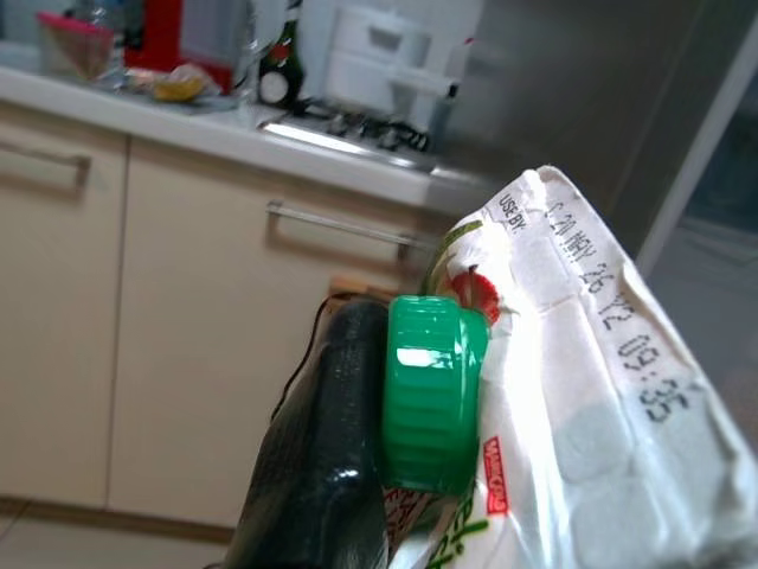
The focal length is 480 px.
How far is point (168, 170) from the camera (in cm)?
62.1
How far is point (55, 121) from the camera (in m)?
0.59
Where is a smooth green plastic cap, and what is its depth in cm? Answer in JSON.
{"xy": [438, 338], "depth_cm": 6.8}
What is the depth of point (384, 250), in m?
0.66
